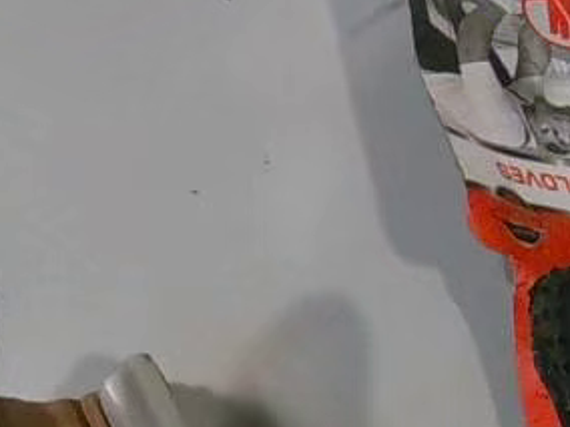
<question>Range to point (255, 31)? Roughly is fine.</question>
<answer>approximately 7 in</answer>
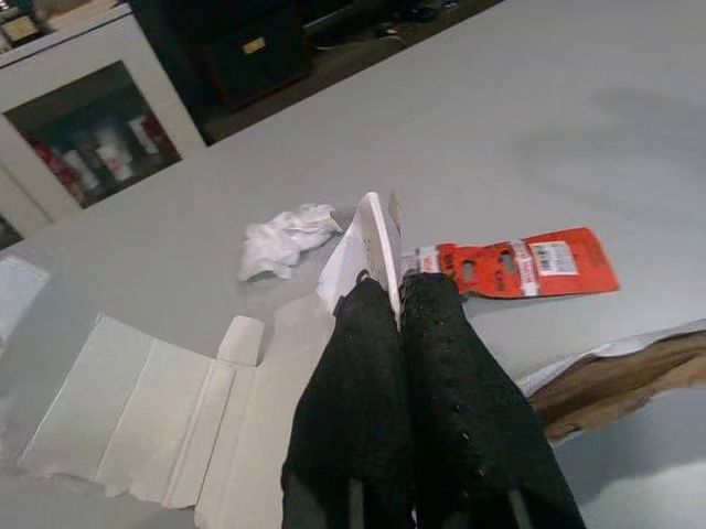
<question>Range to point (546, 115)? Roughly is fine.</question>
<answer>approximately 15 in</answer>
